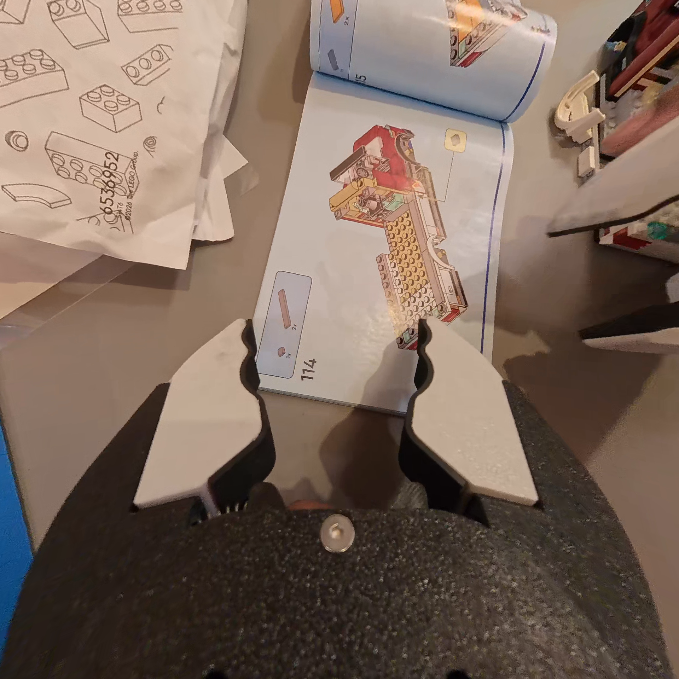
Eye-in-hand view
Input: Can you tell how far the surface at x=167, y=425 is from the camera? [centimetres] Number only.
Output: 7.4
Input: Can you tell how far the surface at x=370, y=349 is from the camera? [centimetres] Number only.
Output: 14.9
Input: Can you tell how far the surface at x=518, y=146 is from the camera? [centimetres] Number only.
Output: 18.8
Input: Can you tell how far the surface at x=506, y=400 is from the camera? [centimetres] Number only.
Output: 8.1
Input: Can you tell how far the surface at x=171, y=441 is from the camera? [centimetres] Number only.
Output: 7.0
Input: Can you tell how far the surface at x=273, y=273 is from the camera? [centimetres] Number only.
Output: 15.0
